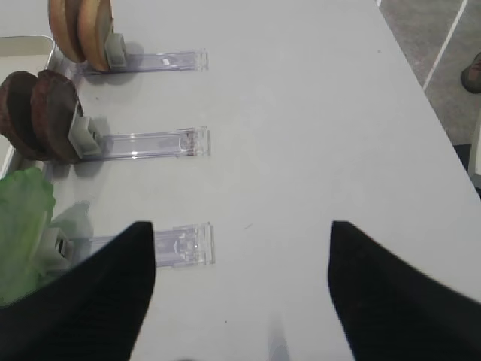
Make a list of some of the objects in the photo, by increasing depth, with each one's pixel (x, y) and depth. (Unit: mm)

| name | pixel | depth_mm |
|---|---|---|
| white plastic block | [54, 252] | 306 |
| brown meat patty | [16, 90] | 336 |
| clear plastic rail | [192, 244] | 344 |
| brown meat patty | [54, 100] | 347 |
| white plastic block | [83, 134] | 380 |
| brown bread bun | [63, 14] | 409 |
| brown bread bun | [95, 19] | 418 |
| clear plastic rail | [190, 141] | 421 |
| white plastic block | [115, 49] | 471 |
| clear plastic rail | [191, 60] | 508 |
| white tray | [33, 54] | 514 |

